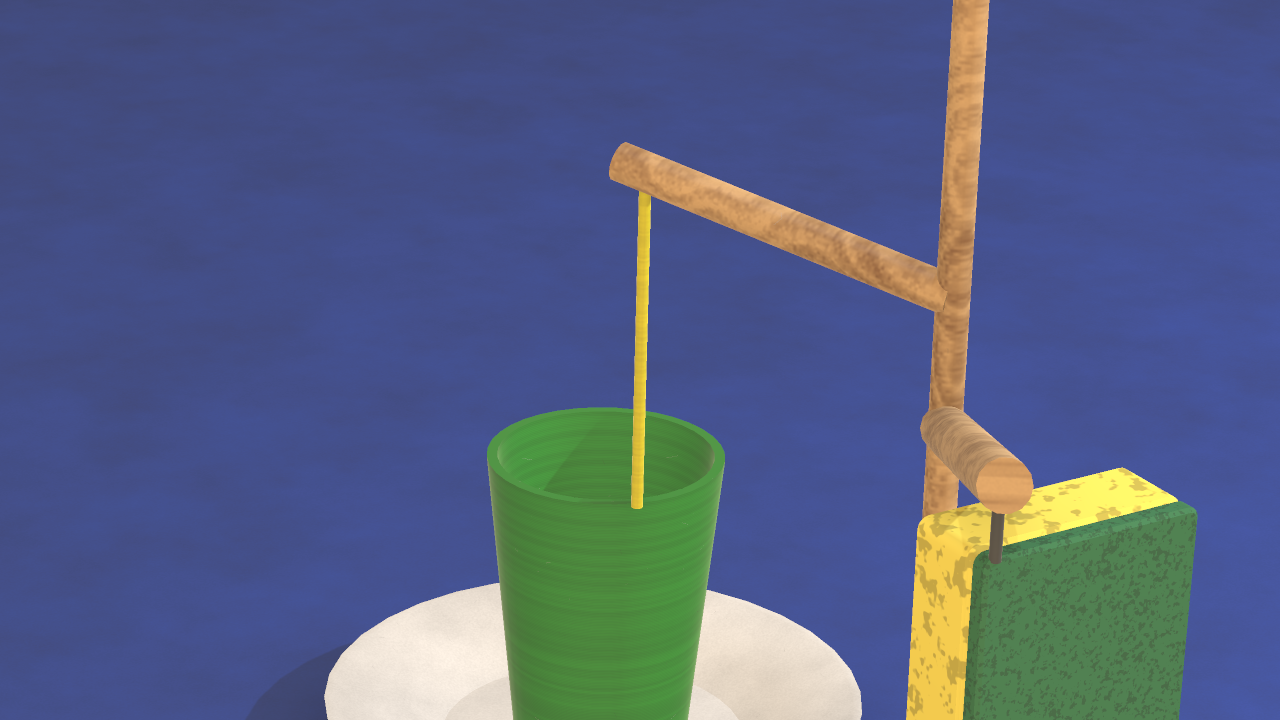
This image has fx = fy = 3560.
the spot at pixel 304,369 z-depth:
1.6 metres
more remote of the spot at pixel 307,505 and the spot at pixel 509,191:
The spot at pixel 509,191
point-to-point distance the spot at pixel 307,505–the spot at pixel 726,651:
0.2 metres
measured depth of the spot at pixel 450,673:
1.3 metres
